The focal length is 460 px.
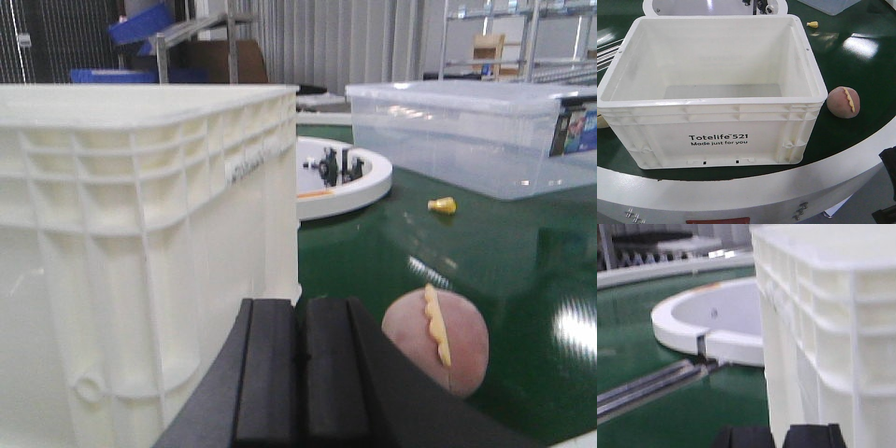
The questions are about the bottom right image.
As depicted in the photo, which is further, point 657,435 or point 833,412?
point 657,435

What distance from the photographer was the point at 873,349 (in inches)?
7.45

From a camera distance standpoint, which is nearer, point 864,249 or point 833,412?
point 833,412

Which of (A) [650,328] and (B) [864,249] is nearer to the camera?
(B) [864,249]

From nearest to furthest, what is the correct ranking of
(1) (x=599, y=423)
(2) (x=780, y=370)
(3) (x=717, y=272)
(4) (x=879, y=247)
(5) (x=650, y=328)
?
1. (2) (x=780, y=370)
2. (4) (x=879, y=247)
3. (1) (x=599, y=423)
4. (5) (x=650, y=328)
5. (3) (x=717, y=272)

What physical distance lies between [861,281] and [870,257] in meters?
0.276

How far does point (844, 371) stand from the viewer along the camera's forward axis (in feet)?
0.656

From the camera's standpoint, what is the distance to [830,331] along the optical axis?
0.192 metres

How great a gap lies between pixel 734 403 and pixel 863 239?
0.888 feet

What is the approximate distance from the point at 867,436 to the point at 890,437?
0.033ft

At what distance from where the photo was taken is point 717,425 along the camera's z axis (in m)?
0.543

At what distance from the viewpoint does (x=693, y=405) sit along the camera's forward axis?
23.70 inches

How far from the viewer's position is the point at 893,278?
0.180 meters

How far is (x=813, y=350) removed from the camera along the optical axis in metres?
0.232

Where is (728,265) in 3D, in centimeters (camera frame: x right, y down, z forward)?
(-6.7, -26.3, 173.9)

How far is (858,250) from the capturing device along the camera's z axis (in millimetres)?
439

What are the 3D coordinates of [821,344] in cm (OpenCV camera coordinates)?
(3.4, 0.4, 21.0)

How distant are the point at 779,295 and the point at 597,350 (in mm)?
635

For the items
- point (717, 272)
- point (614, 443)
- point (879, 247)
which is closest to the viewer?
point (879, 247)

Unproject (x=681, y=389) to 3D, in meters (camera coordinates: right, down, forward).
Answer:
(-0.091, 0.075, 0.660)

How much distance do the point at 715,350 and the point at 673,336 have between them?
0.344ft

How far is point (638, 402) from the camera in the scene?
0.630 metres

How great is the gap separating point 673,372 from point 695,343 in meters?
0.071
